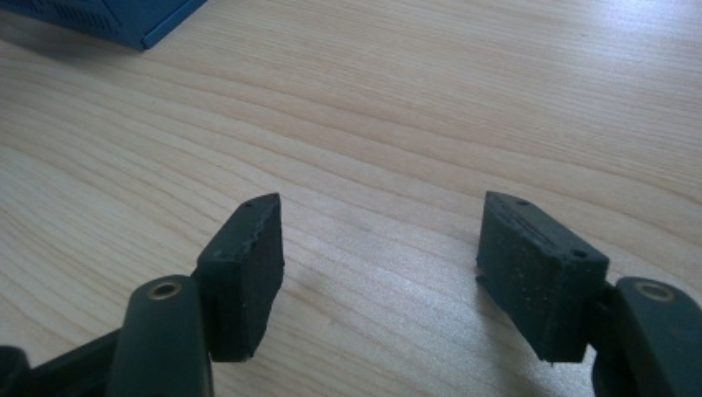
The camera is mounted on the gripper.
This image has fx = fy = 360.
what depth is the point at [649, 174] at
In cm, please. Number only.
11.3

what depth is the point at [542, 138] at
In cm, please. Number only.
12.7

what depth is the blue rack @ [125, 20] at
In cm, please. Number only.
19.1

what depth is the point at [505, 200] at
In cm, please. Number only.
8.3

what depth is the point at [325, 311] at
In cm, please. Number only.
10.8

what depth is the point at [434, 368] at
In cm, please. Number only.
9.5

